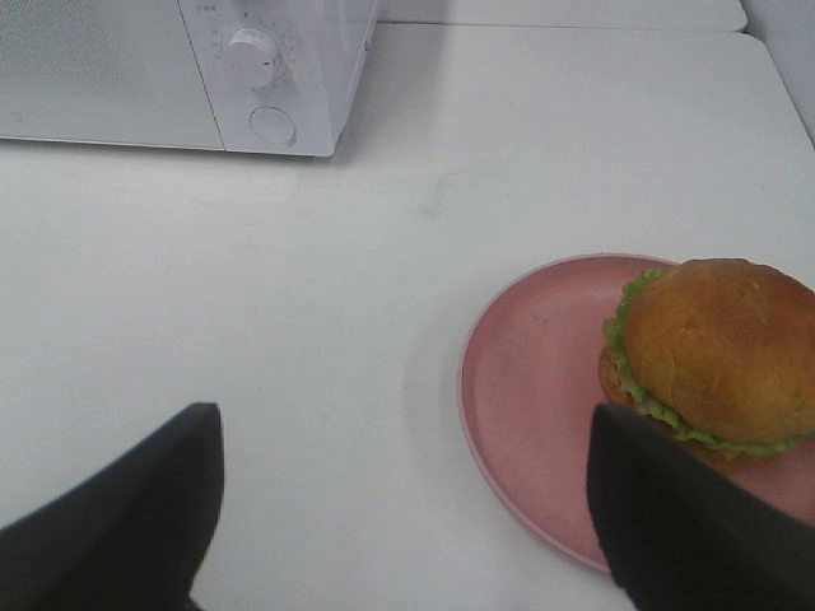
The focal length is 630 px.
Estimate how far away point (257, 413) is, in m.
0.396
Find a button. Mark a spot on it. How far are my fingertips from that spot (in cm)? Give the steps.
Where the fingertips would meet: pixel (409, 446), depth ≈ 12.0 cm
Button: pixel (273, 124), depth ≈ 50.5 cm
Forward = object depth − fingertip depth = 50.5 − 12.0 = 38.5 cm
Right of the fingertips ≈ -10.7 cm
Down from the fingertips ≈ -15.6 cm
Distance = √(forward² + right² + down²) = √(38.5² + (-10.7)² + (-15.6)²) = 42.9 cm
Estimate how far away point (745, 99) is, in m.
0.585
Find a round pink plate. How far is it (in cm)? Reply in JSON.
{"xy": [535, 382], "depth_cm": 39.5}
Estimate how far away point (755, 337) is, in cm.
30.7
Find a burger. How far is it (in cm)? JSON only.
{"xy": [716, 350], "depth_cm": 30.9}
